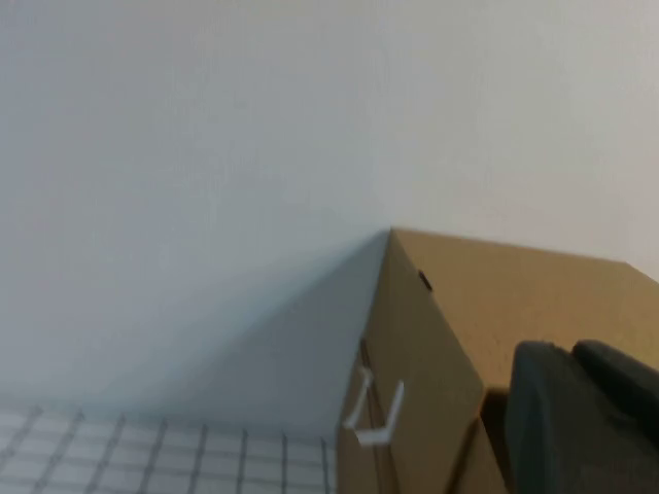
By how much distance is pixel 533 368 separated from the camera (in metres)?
0.104

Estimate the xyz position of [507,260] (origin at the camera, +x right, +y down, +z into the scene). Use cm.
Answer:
(17.2, 0.7, 61.7)

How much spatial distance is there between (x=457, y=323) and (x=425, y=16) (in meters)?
0.297

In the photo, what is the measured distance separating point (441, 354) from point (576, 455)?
1.245ft

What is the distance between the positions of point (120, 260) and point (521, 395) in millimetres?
615

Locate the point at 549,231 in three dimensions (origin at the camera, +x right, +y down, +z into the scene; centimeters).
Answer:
(23.0, -2.4, 66.7)

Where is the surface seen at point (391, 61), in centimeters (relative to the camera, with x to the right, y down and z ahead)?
(5.6, -18.1, 59.2)

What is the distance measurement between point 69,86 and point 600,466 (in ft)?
2.008

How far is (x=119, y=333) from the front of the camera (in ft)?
2.297

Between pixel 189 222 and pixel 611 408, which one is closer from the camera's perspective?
pixel 611 408

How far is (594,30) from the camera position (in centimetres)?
59.0

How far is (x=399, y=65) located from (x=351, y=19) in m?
0.061

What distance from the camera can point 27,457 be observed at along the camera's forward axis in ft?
2.118

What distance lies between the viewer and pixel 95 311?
2.261ft

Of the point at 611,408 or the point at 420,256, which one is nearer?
the point at 611,408

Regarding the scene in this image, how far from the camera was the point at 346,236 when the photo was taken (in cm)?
66.3

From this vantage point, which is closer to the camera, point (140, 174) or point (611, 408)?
point (611, 408)

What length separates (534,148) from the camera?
2.074 ft

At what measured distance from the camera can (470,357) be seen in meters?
0.402

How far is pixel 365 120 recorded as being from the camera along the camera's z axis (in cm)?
61.3

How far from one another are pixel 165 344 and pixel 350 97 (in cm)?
34.2
